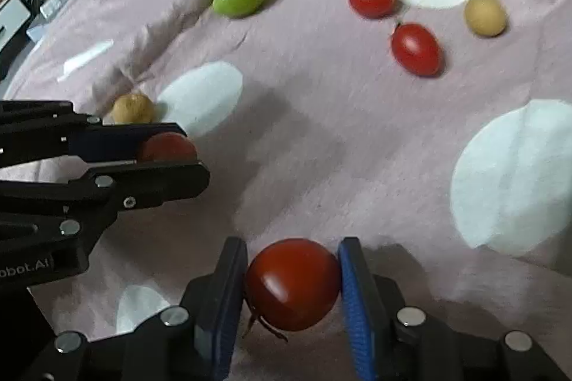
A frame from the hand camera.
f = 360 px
Q1. The bright red tomato near (295, 279) width? Tell me briefly.
A1. 0.029 m, roughly.

Q2. Depth reading at the bright red tomato near (295, 279)? Tell me briefly.
A2. Looks like 0.102 m.

